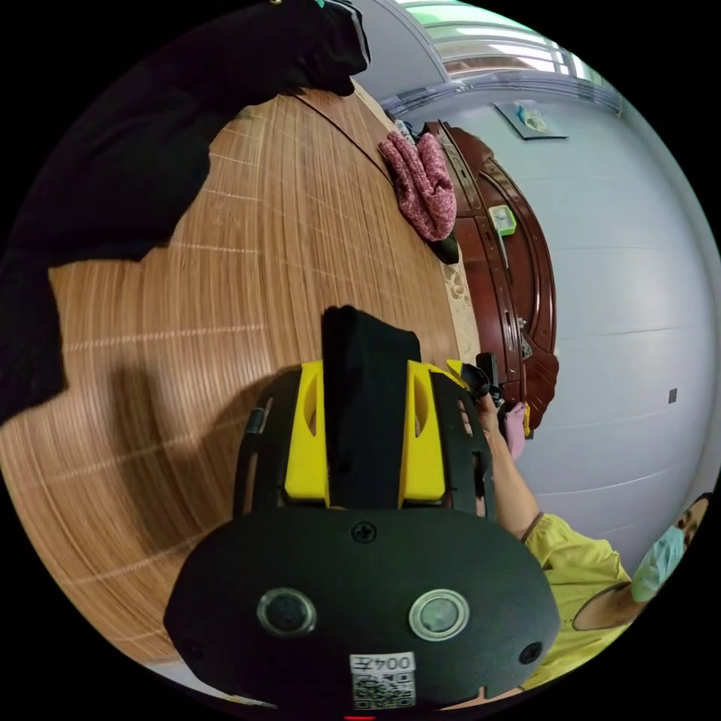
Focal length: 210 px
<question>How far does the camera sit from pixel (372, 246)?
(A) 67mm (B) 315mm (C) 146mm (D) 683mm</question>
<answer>(B) 315mm</answer>
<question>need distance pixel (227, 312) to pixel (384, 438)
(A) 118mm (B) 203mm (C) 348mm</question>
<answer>(B) 203mm</answer>
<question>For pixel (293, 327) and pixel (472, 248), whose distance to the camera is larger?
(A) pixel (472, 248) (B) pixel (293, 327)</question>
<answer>(A) pixel (472, 248)</answer>
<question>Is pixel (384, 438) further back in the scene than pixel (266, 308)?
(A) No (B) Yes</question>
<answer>(B) Yes</answer>
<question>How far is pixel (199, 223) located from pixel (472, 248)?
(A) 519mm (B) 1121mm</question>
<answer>(B) 1121mm</answer>
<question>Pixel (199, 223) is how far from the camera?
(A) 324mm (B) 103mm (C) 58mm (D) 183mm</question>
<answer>(B) 103mm</answer>
